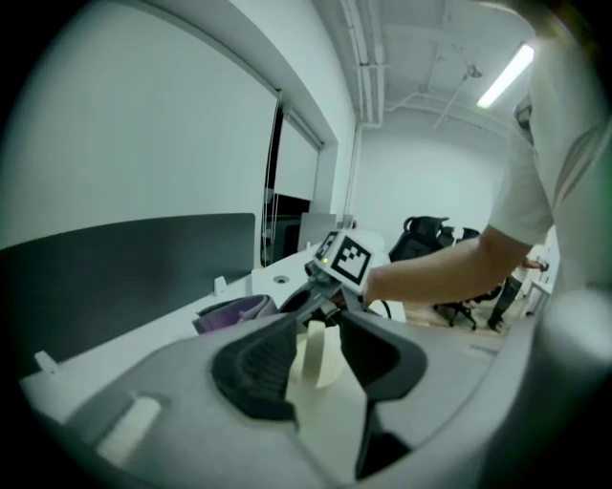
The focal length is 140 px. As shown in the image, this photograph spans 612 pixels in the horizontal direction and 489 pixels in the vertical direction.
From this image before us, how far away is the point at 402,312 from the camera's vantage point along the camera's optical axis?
1.445 ft

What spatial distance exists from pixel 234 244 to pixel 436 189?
3.160 m

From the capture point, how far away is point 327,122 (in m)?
1.007

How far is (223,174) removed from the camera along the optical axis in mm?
520

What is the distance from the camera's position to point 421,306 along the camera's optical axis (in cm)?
159.7

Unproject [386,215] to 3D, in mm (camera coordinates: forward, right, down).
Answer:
(2486, 1368, -510)

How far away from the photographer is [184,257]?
29.5cm

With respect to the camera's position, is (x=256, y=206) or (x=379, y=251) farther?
(x=379, y=251)

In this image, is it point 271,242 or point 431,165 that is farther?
point 431,165

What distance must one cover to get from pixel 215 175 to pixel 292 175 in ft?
2.274

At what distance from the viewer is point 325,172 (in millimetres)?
1461

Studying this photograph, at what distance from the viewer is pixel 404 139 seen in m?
2.101

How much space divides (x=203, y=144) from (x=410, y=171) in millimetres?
2985

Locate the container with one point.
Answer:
(316, 352)

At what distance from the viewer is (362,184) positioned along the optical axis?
2.544m

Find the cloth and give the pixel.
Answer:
(234,310)

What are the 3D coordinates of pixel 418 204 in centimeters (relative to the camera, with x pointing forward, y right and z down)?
(225.1, 192.0, -69.3)

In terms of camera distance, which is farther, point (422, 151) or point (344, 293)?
point (422, 151)

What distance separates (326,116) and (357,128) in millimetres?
1678
